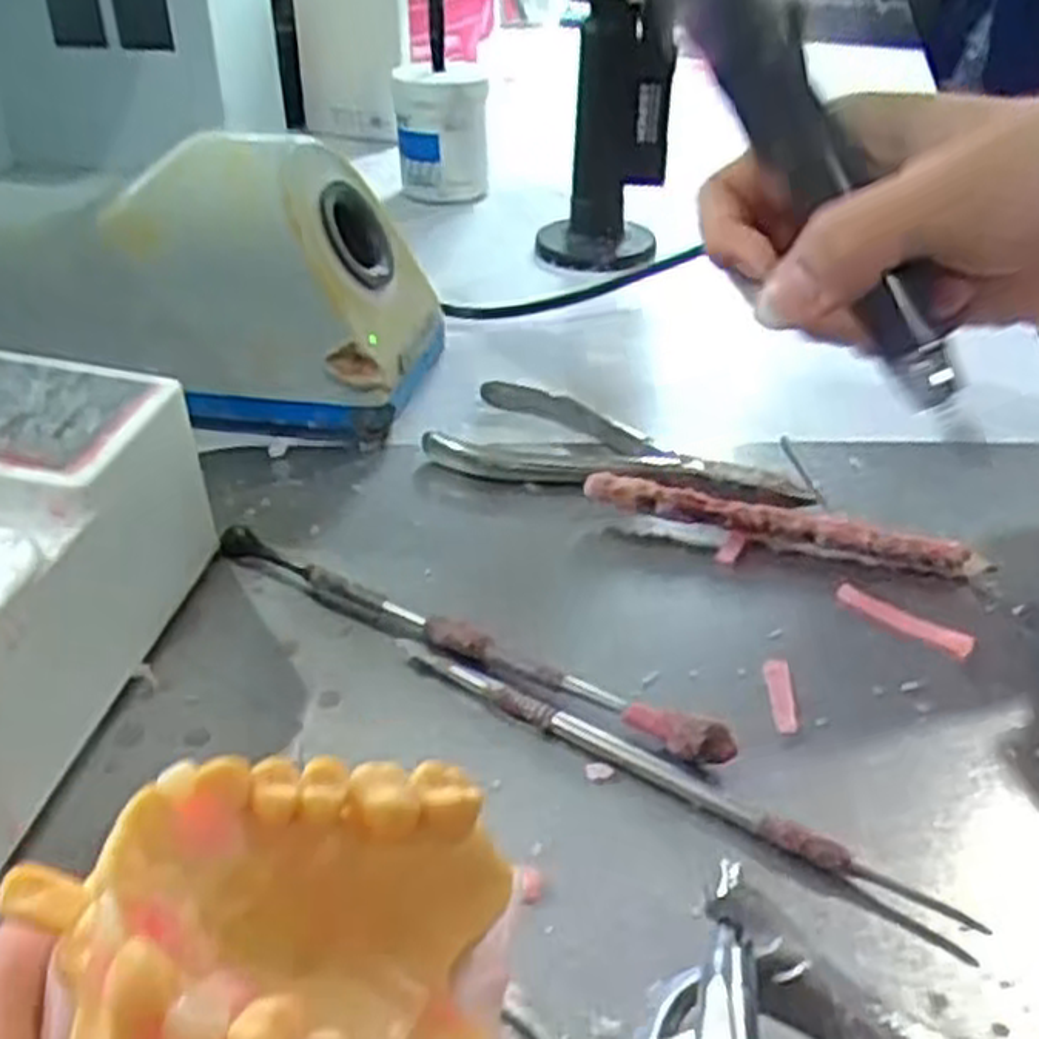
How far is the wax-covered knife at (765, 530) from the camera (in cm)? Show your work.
Opposite edges: (584, 489), (990, 567)
True size across the view ≈ 12.7 cm
Apparent size = √((990 − 584)² + (567 − 489)²) = 413 px
Focal length ≈ 1100 px
Depth = focal length × true size / apparent size = 1100 × 12.7 / 413 = 33.8 cm
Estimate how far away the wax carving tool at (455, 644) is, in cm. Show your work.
Opposite edges: (221, 543), (734, 754)
True size across the view ≈ 15.1 cm
Apparent size = √((734 − 221)² + (754 − 543)²) = 555 px
Depth = focal length × true size / apparent size = 1100 × 15.1 / 555 = 29.9 cm
